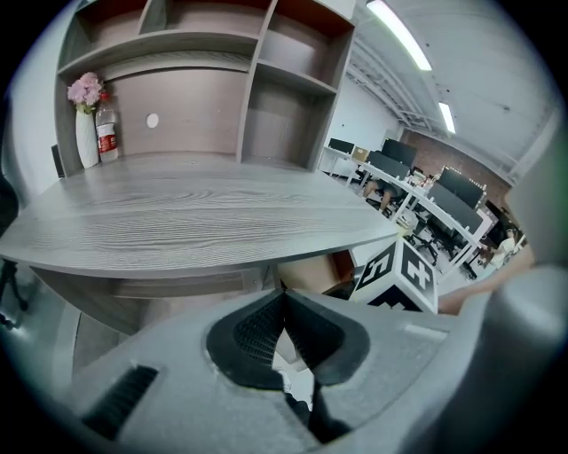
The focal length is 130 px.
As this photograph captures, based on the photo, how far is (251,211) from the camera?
0.180 m

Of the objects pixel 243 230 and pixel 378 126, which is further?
pixel 378 126

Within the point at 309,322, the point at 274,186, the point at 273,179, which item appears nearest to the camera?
the point at 309,322

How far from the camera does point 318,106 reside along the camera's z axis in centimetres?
36.9

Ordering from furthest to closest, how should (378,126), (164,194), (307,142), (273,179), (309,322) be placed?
(378,126) → (307,142) → (273,179) → (164,194) → (309,322)

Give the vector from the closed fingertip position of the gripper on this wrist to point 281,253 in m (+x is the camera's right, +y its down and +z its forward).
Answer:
(-0.011, -0.024, 0.026)

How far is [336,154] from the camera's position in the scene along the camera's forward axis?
9.004 feet

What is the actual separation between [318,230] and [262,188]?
0.133m

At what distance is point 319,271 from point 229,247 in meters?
0.232

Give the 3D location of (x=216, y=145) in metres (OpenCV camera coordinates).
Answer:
(-0.233, -0.274, 0.395)

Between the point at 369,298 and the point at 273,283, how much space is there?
14.2 cm

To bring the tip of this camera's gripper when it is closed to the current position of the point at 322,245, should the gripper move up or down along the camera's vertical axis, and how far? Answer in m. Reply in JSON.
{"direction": "up", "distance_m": 0.029}

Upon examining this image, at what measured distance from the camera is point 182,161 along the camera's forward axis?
28.2 cm

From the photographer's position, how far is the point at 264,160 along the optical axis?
434 mm

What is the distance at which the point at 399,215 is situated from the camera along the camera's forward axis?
172.5 centimetres

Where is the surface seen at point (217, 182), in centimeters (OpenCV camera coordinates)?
(-12.4, -8.0, 22.8)

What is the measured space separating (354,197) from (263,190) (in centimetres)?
26.2

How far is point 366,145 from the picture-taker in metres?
3.378

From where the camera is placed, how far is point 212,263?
10.7cm

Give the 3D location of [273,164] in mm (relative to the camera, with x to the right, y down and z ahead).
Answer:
(-35, -197, 411)

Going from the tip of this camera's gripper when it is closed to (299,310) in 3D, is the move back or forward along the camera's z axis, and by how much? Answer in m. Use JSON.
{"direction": "back", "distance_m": 0.026}

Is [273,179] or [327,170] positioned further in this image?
[327,170]

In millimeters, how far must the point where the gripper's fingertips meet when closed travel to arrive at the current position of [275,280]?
100

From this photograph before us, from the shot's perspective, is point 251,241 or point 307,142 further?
point 307,142

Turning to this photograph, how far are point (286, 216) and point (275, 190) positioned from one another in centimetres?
8.6

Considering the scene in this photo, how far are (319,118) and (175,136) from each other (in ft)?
1.602

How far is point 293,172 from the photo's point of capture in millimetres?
385
